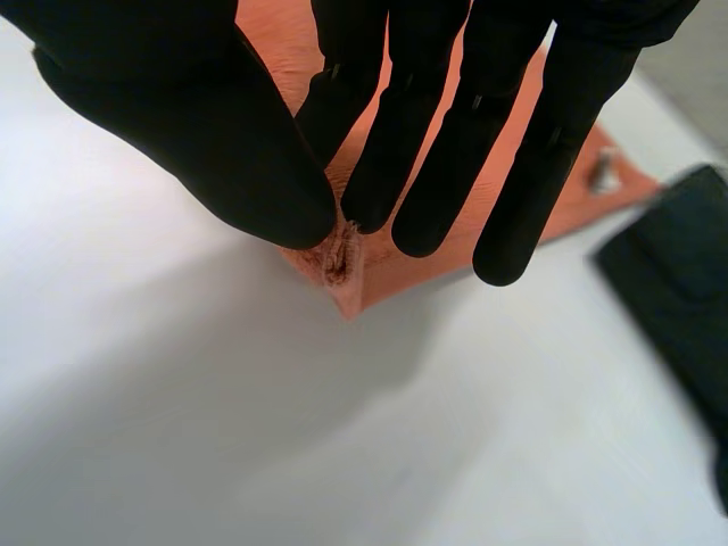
Operator: Does the camera see the surface at (289,480) at a greater distance than the dark garment @ (671,274)? Write 1 for yes and 0 for no.
Robot: 0
Operator: Is the surface at (509,524) in front of the surface at (576,377), as seen from the camera? Write 1 for yes and 0 for no.
Robot: 1
Operator: Between the surface at (424,430) and the surface at (504,350), which is nearer the lens?
Robot: The closer one is the surface at (424,430).
Operator: How far is the surface at (38,91) from me, looking through this camera?
Robot: 174 millimetres, roughly.
Operator: How far is the surface at (645,74) from where the picture was taken?
Robot: That's 553 millimetres.
Operator: what is distance between the dark garment @ (671,274) and the surface at (38,91)
Robot: Somewhere around 310 millimetres.
